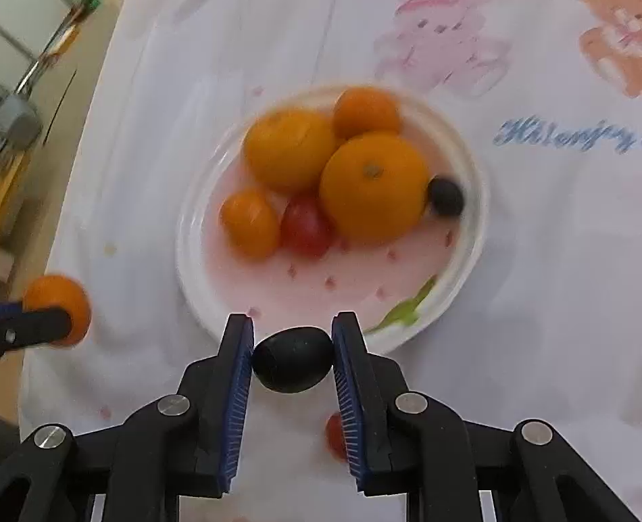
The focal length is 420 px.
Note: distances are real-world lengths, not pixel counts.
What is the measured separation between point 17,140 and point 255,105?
1747mm

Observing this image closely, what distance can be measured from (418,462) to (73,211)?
1.179 feet

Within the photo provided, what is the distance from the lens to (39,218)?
1249 millimetres

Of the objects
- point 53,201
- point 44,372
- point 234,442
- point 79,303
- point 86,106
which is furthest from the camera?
point 86,106

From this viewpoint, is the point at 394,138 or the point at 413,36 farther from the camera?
the point at 413,36

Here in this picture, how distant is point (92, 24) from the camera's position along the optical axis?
1.794 m

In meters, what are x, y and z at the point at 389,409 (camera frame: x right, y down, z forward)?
(0.014, 0.030, 0.079)

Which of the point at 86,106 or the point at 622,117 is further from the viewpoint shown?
the point at 86,106

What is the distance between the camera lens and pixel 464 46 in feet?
0.892

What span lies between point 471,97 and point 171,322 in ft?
0.840

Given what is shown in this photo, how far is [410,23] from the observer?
29.7cm

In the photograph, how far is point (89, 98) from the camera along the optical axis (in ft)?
4.697

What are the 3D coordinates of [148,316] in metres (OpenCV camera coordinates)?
(-0.120, 0.041, 0.274)

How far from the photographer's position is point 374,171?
0.213 meters

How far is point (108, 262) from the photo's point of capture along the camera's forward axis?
11.46 inches

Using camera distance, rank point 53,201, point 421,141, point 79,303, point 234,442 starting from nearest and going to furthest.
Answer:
point 234,442 < point 79,303 < point 421,141 < point 53,201

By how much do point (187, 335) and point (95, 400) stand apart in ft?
0.302

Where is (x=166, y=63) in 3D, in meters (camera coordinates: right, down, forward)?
(-0.147, -0.187, 0.347)

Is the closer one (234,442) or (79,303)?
(234,442)

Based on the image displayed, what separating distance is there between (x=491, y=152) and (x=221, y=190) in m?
0.185

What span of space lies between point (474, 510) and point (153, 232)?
290mm

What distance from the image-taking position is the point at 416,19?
29.6cm

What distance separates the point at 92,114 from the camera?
391 millimetres
